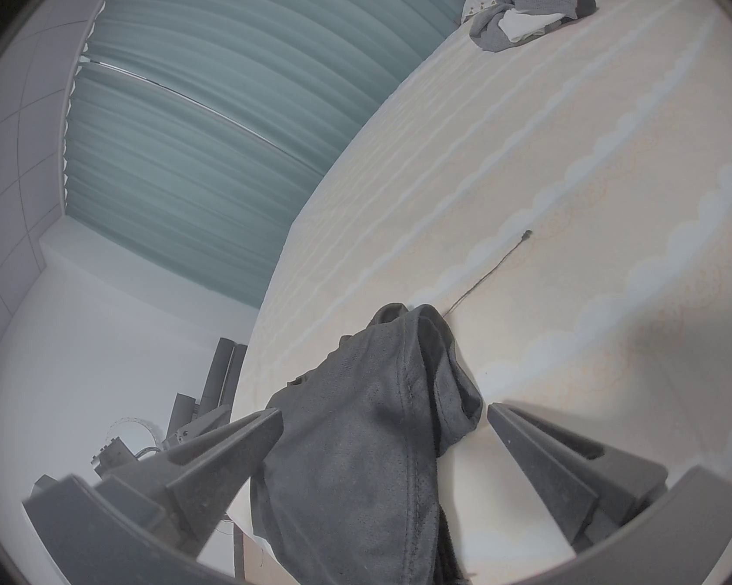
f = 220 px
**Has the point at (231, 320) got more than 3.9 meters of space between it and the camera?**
nope

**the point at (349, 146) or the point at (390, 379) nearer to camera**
the point at (390, 379)

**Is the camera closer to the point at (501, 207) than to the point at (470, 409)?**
nope

